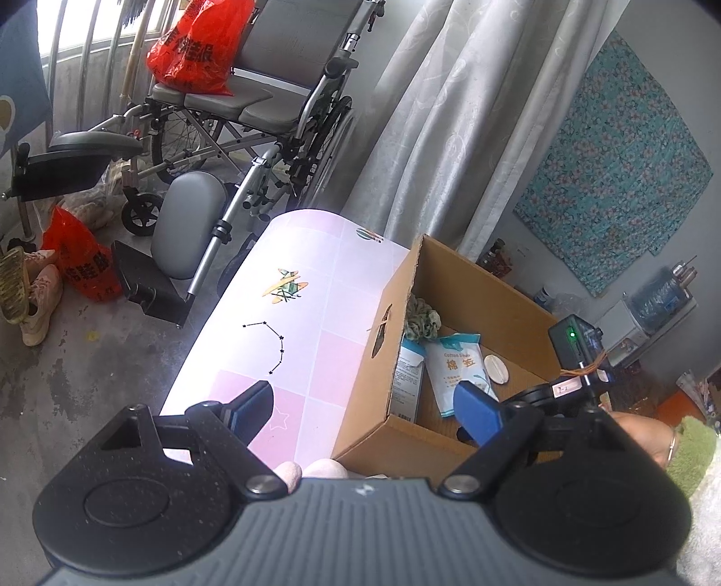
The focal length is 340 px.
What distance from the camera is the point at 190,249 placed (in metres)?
0.61

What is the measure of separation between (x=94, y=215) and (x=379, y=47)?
121.3cm

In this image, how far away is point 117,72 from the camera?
0.82m

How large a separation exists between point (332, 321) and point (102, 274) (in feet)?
2.35

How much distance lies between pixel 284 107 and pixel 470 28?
0.54 m

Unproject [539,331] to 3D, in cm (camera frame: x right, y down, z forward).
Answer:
(29.1, 4.6, 49.9)

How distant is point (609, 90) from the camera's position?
96.7 cm

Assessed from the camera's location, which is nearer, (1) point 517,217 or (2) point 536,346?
(2) point 536,346

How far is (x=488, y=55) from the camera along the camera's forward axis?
0.55 meters

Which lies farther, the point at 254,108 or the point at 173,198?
the point at 254,108

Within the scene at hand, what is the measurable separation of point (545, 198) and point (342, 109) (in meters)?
1.04

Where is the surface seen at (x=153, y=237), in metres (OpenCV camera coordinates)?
(-0.447, -0.144, 0.615)

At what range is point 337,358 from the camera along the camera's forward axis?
396 mm

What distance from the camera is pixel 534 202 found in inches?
55.79

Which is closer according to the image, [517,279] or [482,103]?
[482,103]

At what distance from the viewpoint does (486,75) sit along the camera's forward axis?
580mm

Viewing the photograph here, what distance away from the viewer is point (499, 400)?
46.9cm
